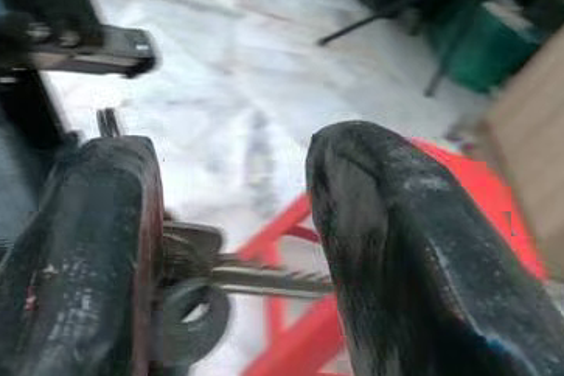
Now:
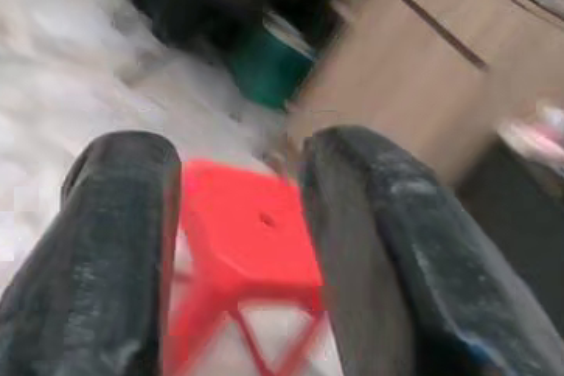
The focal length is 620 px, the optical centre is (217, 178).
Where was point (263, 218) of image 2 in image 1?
hidden
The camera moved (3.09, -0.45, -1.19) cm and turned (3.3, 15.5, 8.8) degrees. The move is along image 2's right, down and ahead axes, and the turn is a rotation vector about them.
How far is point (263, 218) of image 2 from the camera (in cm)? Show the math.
Same point in image 1: hidden, so can't triangulate
Depth ≈ 100.3 cm
